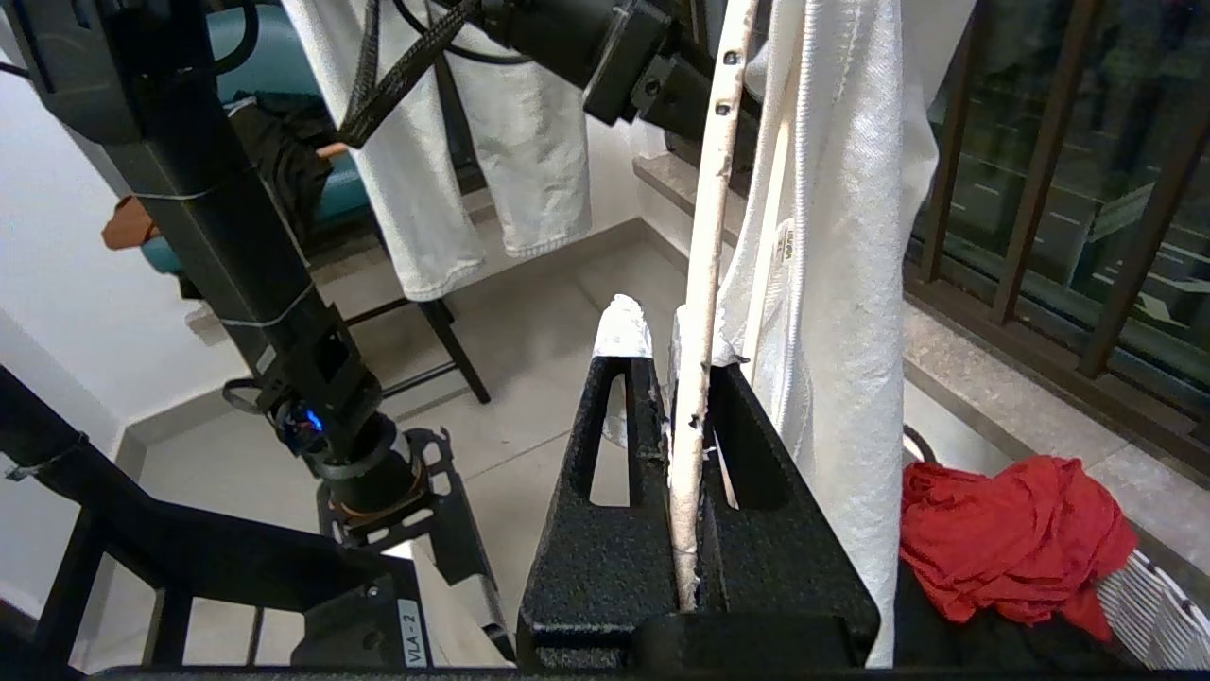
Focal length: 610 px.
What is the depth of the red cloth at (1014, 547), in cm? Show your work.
Actual size ~ 16.4 cm
Edges: (1006, 616), (1026, 459)
Size in pixels = sqrt((1026 - 1006)**2 + (616 - 459)**2) = 158 px
Depth = focal length * actual size / size in pixels = 610 * 16.4 / 158 = 63.3 cm
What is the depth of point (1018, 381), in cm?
83.0
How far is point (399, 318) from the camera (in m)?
1.798
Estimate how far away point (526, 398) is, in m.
1.434
